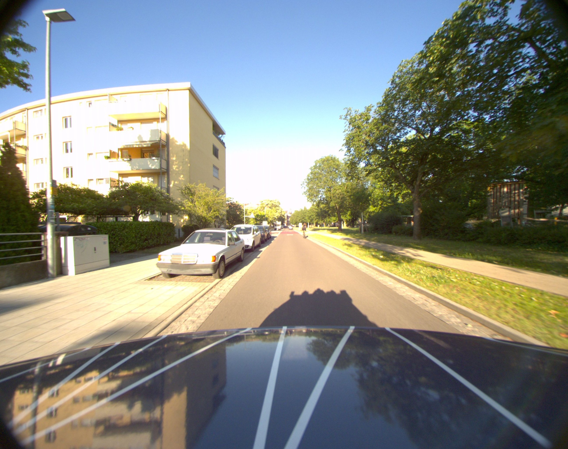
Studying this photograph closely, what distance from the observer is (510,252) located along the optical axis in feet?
27.1

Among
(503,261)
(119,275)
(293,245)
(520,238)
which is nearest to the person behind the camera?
(119,275)

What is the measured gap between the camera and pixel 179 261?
5090mm

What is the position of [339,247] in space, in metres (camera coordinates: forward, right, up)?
(13.13, 3.60, -1.38)

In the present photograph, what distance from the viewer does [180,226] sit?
2010 cm

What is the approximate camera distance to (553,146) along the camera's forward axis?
531 cm

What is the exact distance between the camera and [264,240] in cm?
1694

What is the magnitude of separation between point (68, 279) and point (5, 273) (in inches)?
44.6

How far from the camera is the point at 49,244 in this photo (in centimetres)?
525

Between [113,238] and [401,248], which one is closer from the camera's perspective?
[113,238]

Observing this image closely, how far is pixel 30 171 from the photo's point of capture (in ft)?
76.1

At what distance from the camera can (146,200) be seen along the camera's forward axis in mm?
11192

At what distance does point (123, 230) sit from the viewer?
32.1ft

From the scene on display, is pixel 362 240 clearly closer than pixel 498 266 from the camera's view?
No

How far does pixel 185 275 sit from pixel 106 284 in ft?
7.58

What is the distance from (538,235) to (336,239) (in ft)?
40.9

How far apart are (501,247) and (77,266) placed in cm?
1648

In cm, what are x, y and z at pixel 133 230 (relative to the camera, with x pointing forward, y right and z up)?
(998, -758, -20)

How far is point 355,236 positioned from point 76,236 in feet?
66.6

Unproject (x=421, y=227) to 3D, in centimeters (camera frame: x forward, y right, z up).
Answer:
(1461, 996, -8)

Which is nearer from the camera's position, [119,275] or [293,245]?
[119,275]

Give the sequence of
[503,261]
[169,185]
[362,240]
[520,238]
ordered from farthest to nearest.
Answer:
[169,185] > [362,240] > [520,238] > [503,261]

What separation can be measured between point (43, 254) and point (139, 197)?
5.96 meters
